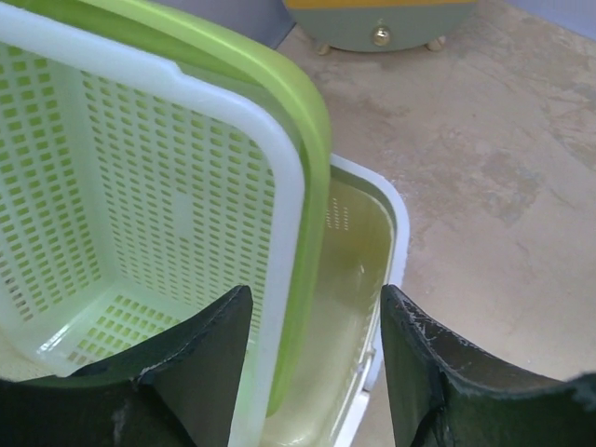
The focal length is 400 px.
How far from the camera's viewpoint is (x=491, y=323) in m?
0.42

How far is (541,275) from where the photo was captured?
42.8cm

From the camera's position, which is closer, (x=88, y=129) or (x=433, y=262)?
(x=88, y=129)

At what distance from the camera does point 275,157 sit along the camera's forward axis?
178 mm

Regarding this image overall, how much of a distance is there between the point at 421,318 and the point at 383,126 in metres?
0.44

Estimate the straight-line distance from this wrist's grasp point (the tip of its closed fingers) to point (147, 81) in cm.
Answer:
11.1

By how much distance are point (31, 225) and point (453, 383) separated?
39.8cm

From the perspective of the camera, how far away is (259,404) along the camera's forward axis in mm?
301

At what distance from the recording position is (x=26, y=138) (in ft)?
1.07

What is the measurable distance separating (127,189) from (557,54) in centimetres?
55.3

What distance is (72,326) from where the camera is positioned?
17.50 inches

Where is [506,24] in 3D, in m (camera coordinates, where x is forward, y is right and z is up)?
(0.528, 0.289, 0.276)

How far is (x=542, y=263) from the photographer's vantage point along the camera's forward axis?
43.2cm

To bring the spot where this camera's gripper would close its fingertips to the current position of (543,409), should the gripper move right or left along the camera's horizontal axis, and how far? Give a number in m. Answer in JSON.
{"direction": "right", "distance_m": 0.018}

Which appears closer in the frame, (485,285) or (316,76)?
(485,285)

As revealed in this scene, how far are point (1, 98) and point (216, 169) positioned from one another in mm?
153

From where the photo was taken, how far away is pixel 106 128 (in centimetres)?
33.7

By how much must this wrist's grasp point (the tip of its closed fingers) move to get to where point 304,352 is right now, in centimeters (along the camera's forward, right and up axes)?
(29.2, 0.0, -11.6)

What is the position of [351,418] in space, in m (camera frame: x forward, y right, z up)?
(0.241, 0.033, -0.119)

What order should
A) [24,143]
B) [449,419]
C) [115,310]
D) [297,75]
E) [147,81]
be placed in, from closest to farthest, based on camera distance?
[449,419], [147,81], [297,75], [24,143], [115,310]

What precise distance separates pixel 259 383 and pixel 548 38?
0.57 meters

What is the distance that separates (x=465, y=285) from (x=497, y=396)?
16.97 inches

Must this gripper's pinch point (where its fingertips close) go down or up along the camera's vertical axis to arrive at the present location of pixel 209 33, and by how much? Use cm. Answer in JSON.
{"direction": "up", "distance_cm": 10.6}

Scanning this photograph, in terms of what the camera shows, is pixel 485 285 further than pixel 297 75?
Yes

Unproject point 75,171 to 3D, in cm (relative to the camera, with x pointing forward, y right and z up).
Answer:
(37.1, -19.3, 4.5)

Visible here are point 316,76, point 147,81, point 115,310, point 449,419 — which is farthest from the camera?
point 316,76

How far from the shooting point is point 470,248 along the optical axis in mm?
448
